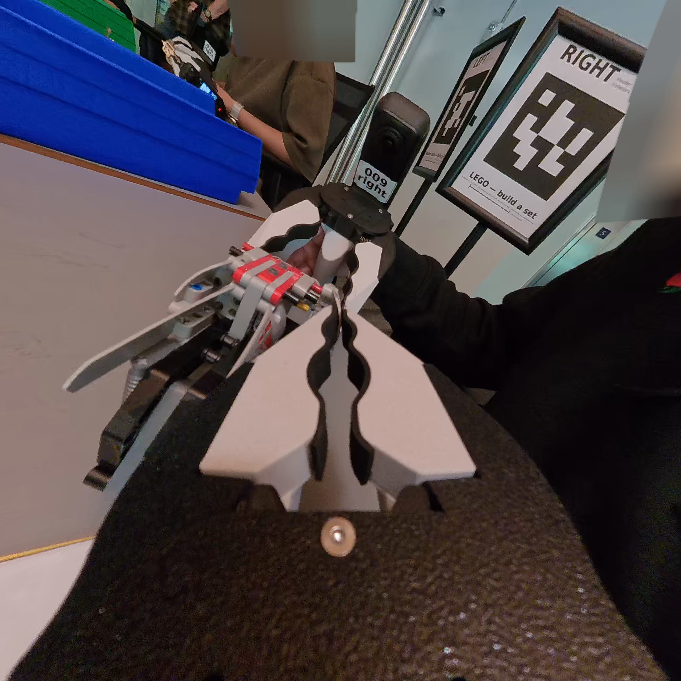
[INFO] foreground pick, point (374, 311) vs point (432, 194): point (374, 311)
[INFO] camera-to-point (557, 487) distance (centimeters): 23.1
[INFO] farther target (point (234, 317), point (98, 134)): point (98, 134)
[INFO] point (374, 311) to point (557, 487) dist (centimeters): 83.1
